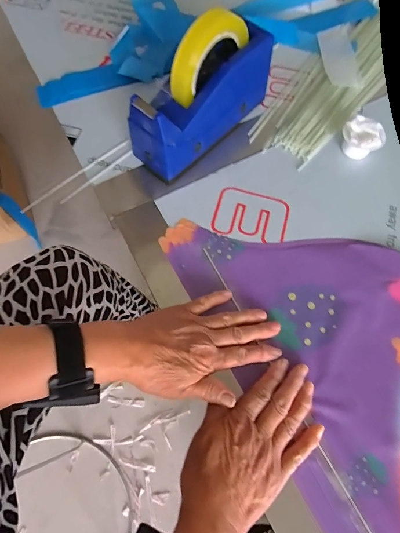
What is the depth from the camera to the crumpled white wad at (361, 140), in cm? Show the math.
Edges: (360, 114), (360, 160)
True size across the view ≈ 6.1 cm
Size in pixels = 160 − 114 = 46 px
Focal length ≈ 330 px
Distance from the camera = focal length × true size / size in pixels = 330 × 6.1 / 46 = 43.8 cm
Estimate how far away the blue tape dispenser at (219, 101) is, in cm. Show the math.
Edges: (134, 154), (273, 39)
True size across the view ≈ 22.4 cm
Size in pixels = √((273 − 134)² + (154 − 39)²) = 180 px
Distance from the camera = focal length × true size / size in pixels = 330 × 22.4 / 180 = 41.1 cm
